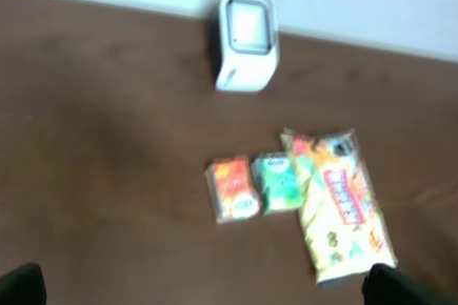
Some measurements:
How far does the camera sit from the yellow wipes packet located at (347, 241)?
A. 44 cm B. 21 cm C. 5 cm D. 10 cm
A.
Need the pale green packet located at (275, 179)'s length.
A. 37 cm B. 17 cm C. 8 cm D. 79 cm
C.
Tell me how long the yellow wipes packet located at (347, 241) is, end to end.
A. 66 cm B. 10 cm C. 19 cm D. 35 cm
C.
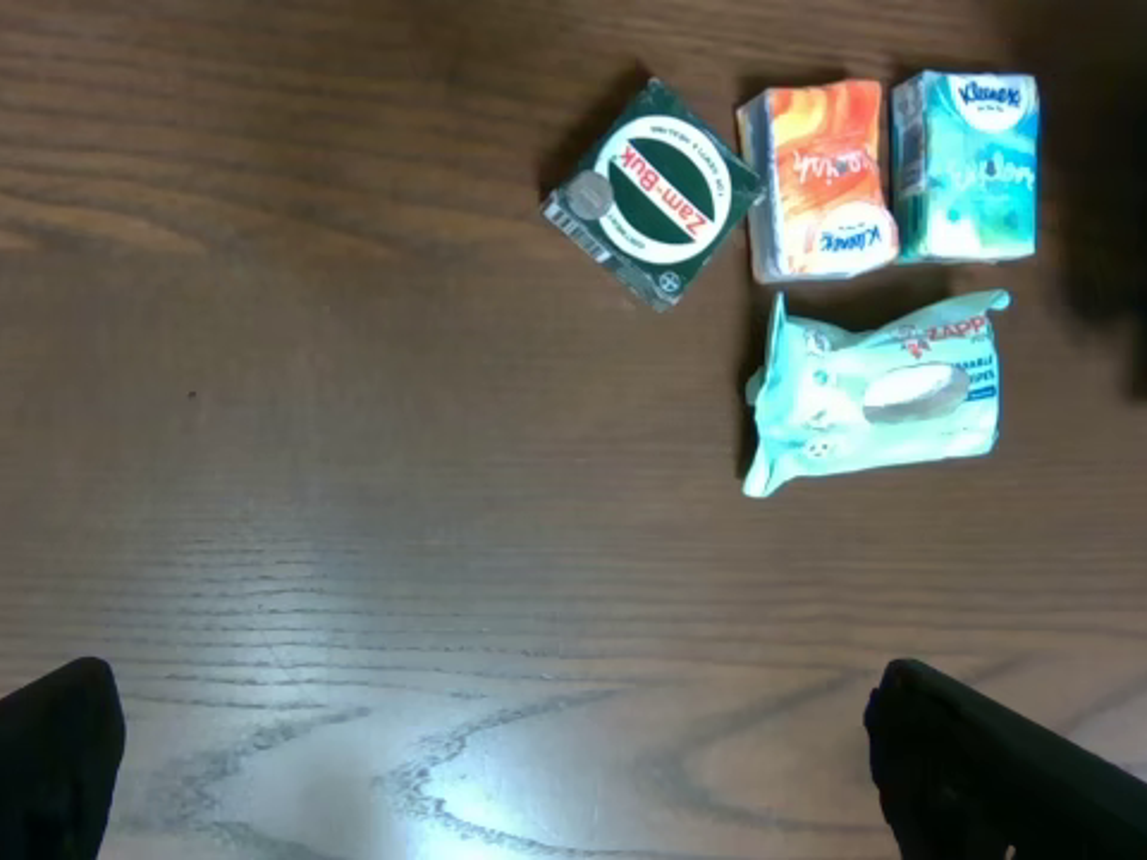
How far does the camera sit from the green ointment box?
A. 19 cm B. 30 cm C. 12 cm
B.
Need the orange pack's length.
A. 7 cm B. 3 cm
A.
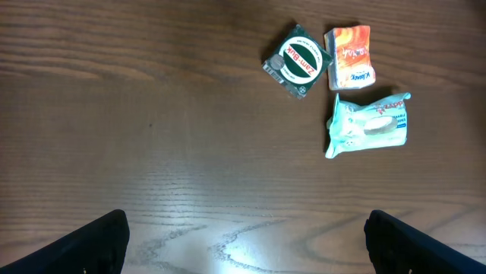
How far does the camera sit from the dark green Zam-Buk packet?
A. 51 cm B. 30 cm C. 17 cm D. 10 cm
B.
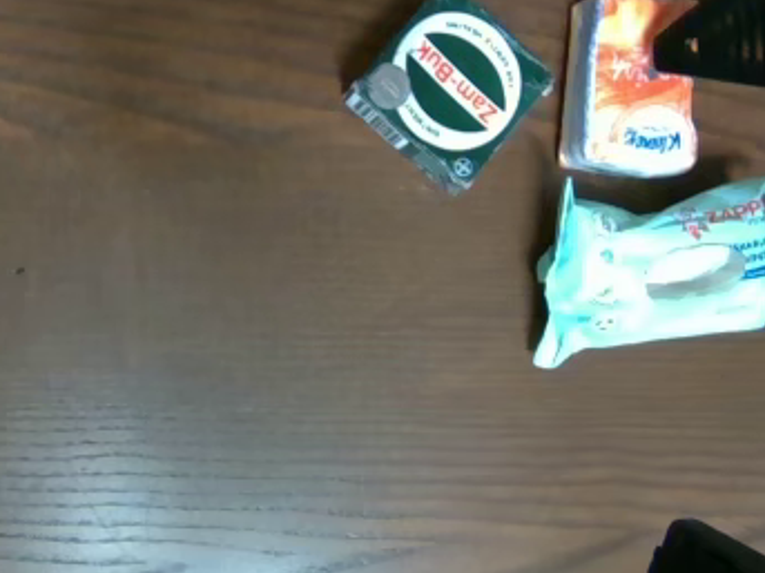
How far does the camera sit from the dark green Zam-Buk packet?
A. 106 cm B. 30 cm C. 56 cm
B.
